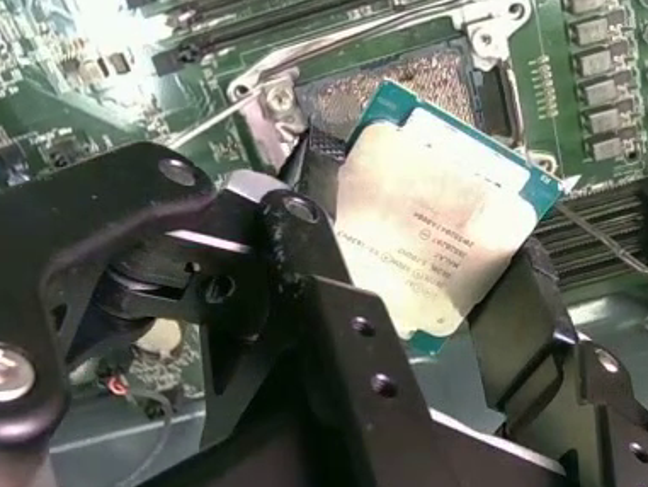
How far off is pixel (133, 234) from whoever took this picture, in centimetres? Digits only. 9.6
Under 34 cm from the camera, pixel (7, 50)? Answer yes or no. yes
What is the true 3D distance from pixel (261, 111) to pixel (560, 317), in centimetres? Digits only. 12.8
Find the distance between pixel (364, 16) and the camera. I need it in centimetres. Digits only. 21.8
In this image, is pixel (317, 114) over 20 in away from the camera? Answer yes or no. no
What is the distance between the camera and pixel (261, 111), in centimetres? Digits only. 22.3
